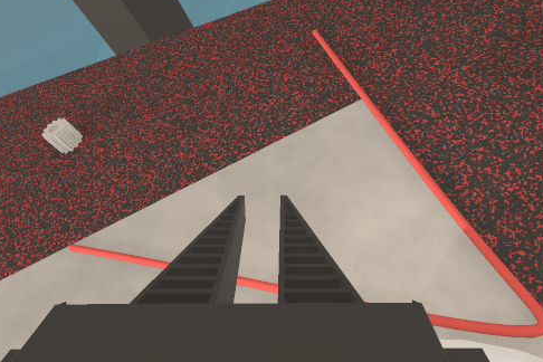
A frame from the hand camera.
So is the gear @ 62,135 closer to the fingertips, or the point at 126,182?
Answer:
the point at 126,182
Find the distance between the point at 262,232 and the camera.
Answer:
0.244 metres
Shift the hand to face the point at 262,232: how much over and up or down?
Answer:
left 0.004 metres and down 0.048 metres
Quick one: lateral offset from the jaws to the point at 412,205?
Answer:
right 0.082 metres
